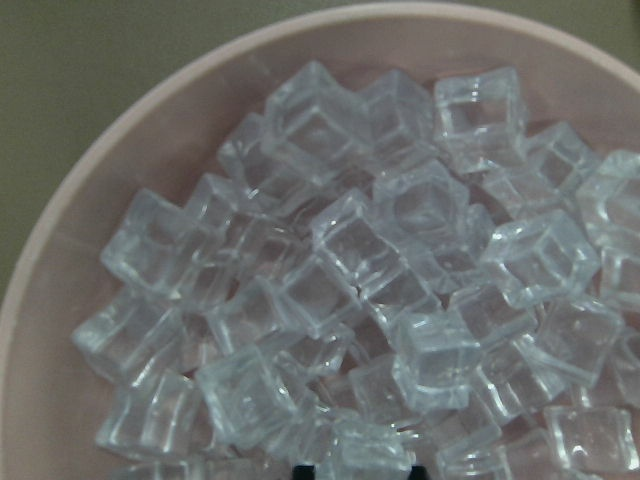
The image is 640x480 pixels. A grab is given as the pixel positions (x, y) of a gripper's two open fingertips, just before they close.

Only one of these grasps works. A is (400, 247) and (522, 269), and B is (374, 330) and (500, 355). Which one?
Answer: B

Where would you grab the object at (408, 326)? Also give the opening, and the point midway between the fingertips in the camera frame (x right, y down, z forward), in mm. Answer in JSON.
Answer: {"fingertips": [[361, 382], [508, 334]], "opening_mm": 52, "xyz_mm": [38, 41, 156]}

